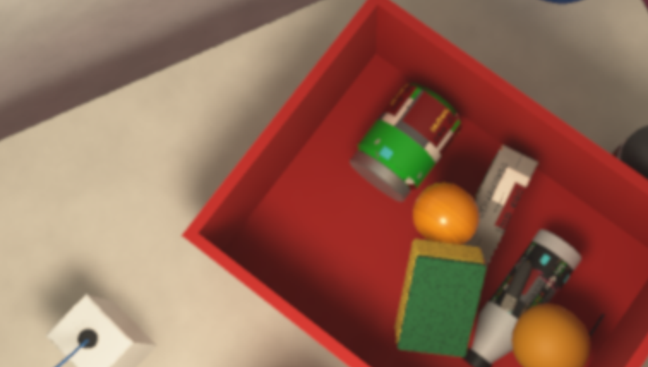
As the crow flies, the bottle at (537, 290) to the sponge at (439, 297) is 14.4 centimetres.
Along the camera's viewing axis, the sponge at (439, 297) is 99.3 centimetres out.
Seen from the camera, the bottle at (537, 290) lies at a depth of 108.7 centimetres.
